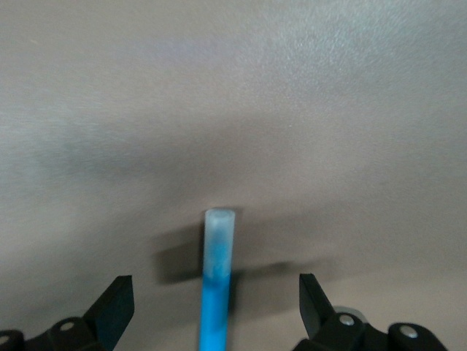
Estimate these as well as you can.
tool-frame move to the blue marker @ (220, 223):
Right 3mm, up 37mm, back 12mm.
